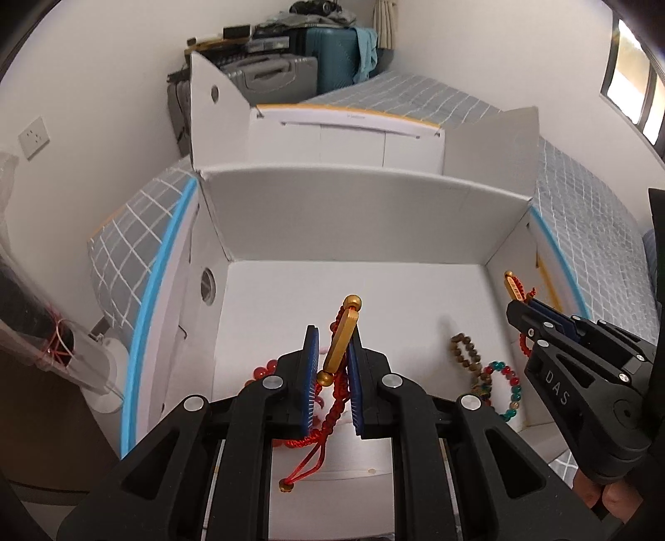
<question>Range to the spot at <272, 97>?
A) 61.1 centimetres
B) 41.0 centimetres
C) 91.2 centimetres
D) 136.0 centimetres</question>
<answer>A</answer>
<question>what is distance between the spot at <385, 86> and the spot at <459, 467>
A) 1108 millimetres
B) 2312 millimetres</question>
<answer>A</answer>
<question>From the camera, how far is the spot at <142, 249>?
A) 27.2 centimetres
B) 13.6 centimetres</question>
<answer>A</answer>
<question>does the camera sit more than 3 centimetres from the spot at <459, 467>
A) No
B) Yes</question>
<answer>B</answer>
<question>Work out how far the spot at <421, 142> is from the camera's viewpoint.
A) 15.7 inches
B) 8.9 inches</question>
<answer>A</answer>
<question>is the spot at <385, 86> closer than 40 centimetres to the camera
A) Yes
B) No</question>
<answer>B</answer>
